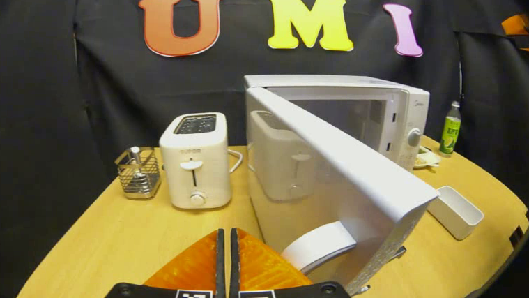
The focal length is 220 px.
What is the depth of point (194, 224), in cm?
36.3
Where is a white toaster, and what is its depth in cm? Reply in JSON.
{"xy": [194, 144], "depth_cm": 35.6}
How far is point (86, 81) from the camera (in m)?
0.64
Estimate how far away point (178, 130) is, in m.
0.41
